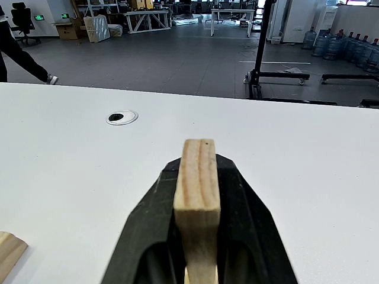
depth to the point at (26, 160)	0.240 m.
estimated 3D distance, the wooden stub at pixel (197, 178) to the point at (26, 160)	0.286 m.
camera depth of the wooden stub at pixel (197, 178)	0.064 m.
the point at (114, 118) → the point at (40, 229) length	0.193 m.
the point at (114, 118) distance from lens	0.311 m.
